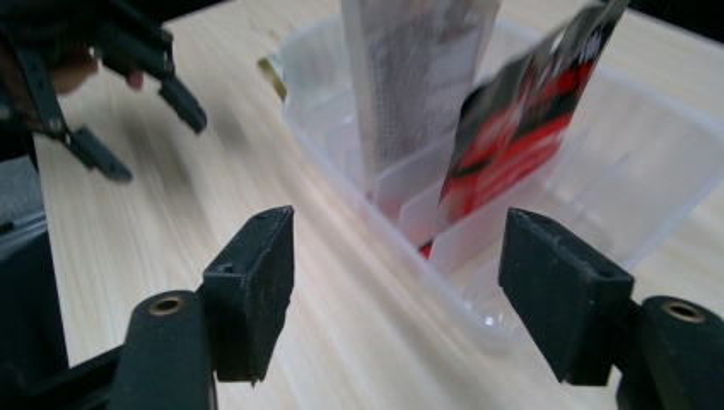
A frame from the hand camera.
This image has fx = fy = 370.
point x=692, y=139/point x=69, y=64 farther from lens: point x=69, y=64
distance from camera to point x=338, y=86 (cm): 29.5
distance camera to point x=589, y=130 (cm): 22.7
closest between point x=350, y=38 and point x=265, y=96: point x=350, y=38
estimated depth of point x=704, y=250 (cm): 23.6
